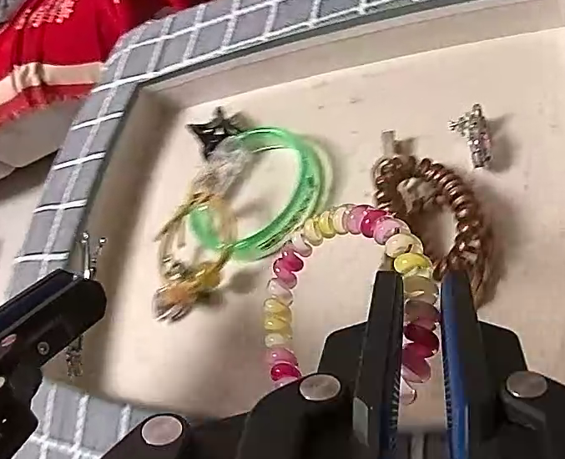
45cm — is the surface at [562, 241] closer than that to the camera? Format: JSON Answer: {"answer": true}
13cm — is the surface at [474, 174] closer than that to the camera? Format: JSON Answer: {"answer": false}
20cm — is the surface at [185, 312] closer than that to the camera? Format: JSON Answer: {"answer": false}
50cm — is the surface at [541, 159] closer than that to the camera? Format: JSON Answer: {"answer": true}
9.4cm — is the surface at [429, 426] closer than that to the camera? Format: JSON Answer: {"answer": false}
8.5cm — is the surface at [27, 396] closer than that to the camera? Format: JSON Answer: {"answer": false}
